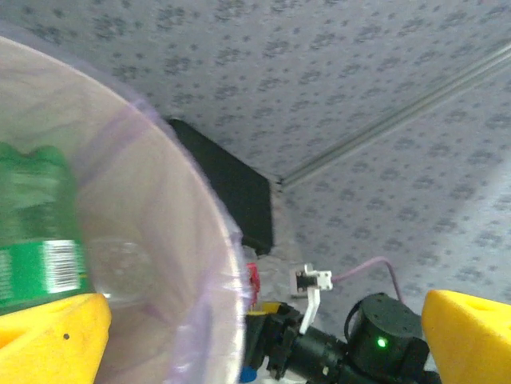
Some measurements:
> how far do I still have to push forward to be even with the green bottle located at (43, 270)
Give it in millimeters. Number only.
74
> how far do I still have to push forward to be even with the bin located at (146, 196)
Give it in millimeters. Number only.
161
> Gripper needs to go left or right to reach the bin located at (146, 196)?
left
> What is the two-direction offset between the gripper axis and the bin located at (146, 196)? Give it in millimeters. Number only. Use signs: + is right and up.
[-96, -42]
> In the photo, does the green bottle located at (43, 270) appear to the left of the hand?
Yes
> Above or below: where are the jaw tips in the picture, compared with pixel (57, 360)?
Above
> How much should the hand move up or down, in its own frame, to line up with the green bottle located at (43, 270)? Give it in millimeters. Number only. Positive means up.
-47
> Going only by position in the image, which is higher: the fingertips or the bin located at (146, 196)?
The bin located at (146, 196)
